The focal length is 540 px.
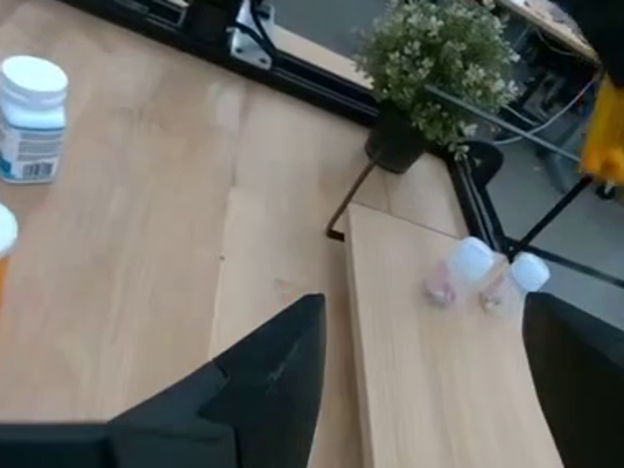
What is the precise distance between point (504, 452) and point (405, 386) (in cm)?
8.8

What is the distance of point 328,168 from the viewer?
60.9cm

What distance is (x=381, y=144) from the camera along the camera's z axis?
0.641 metres

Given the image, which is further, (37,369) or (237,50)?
(237,50)

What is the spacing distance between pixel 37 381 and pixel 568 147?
340.5 centimetres

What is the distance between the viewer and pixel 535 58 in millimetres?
2971

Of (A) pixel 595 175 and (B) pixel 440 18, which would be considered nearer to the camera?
(A) pixel 595 175

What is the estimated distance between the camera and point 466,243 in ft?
1.427

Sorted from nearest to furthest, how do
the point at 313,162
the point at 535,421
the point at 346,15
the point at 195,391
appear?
the point at 195,391, the point at 535,421, the point at 313,162, the point at 346,15

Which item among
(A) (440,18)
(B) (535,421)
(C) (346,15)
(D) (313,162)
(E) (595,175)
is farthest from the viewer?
(C) (346,15)

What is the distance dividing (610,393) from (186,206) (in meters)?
0.433

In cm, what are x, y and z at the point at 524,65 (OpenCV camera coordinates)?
(127.0, -100.9, 302.1)

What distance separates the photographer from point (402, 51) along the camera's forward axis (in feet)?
1.759

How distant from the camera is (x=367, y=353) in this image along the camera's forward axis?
388 millimetres

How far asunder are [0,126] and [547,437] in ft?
1.519

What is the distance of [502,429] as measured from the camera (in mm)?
391

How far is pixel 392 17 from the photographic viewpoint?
552 mm

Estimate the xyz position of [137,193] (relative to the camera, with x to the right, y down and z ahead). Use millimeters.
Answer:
(-144, -34, 461)

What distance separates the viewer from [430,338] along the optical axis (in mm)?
424

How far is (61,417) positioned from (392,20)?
46.2 cm

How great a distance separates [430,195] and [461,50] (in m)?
0.202

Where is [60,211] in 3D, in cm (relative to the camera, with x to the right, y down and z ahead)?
(-18.5, -1.7, 41.6)

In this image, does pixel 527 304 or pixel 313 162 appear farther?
pixel 313 162
